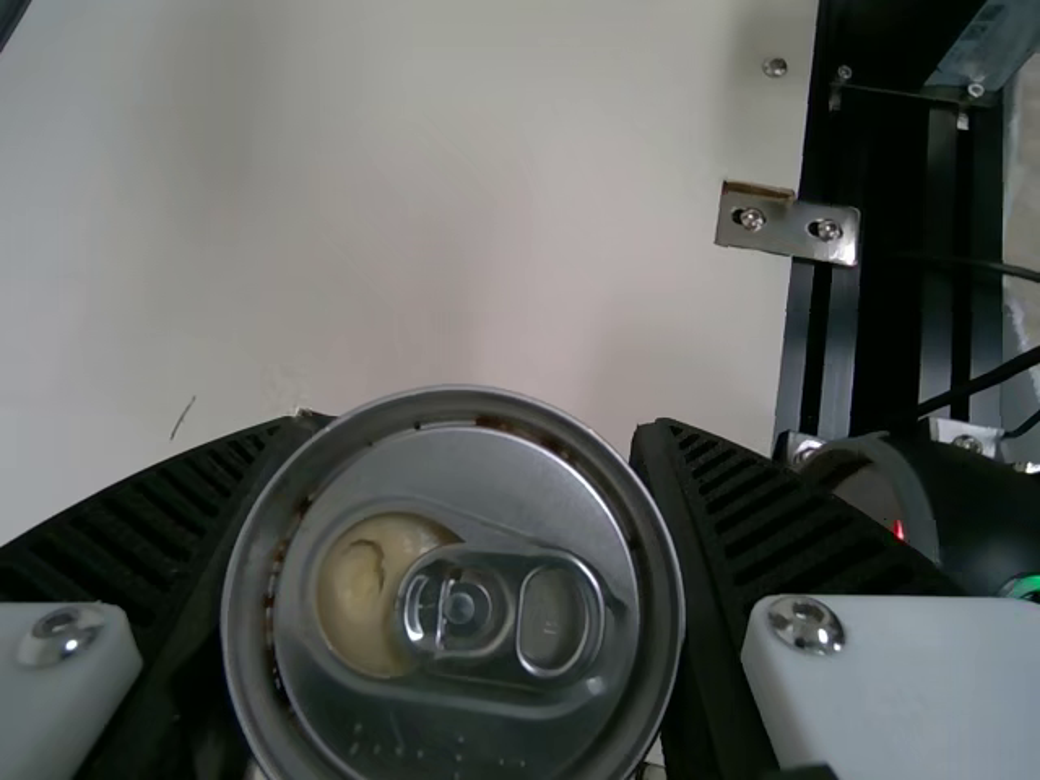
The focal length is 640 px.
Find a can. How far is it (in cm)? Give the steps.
Location: (452, 605)
Endpoints: (226, 583), (680, 583)
Span in the image = 680 - 226 = 454 px
Physical span ~ 5.9 cm
Depth = focal length * physical span / span in the image = 640 * 5.9 / 454 = 8.3 cm
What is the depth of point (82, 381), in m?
0.313
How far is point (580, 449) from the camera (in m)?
0.095
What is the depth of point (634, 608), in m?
0.084
